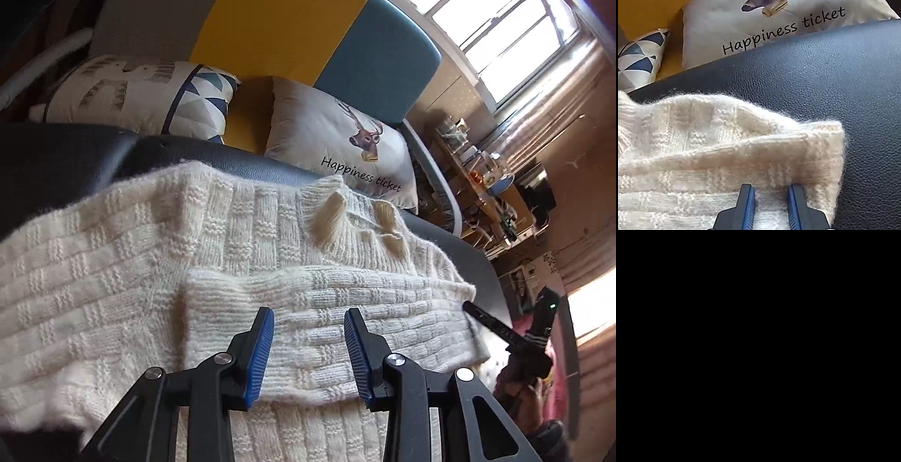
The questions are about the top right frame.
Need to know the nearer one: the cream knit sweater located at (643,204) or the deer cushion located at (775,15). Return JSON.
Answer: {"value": "cream knit sweater"}
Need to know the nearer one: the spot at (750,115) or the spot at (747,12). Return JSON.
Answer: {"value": "spot at (750,115)"}
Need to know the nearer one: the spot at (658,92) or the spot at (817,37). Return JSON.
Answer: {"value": "spot at (817,37)"}
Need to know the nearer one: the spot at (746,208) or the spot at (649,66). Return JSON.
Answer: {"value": "spot at (746,208)"}
